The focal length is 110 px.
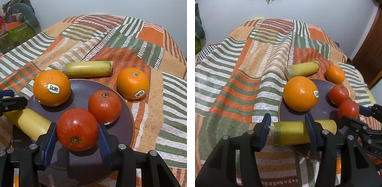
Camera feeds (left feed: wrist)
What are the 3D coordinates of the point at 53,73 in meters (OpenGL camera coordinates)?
(-0.064, 0.033, -0.166)

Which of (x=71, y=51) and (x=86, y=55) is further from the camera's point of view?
(x=86, y=55)

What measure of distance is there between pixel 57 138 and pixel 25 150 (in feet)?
0.143

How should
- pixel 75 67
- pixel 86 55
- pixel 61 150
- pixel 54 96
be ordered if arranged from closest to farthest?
pixel 61 150, pixel 54 96, pixel 75 67, pixel 86 55

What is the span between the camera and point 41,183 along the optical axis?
83 mm

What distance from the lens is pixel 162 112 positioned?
171 millimetres

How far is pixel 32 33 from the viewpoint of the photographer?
1213 mm

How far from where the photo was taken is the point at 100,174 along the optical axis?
0.100m

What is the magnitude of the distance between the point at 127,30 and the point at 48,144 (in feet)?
1.576

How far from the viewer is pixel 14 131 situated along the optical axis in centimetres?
13.3

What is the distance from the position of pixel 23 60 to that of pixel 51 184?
0.356 m

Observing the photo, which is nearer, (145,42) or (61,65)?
(61,65)

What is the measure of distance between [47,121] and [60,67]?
15.3 cm

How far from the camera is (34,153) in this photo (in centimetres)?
6.2

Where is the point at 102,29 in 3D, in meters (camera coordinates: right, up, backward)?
(0.050, 0.275, -0.405)

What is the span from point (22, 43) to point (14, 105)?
0.320 meters

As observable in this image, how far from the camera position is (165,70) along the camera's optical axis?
30.6 cm

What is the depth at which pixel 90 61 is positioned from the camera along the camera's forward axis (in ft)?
0.763

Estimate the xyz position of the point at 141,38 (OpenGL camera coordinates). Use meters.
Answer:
(0.197, 0.216, -0.360)

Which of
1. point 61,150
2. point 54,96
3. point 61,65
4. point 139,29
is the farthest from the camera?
point 139,29

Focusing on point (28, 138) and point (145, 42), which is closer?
point (28, 138)

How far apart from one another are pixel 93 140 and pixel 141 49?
0.319 meters

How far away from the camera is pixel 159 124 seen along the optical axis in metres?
0.152
